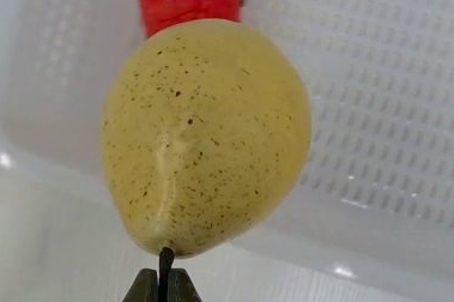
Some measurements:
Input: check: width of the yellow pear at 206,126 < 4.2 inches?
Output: yes
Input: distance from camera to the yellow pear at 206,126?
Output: 135 millimeters
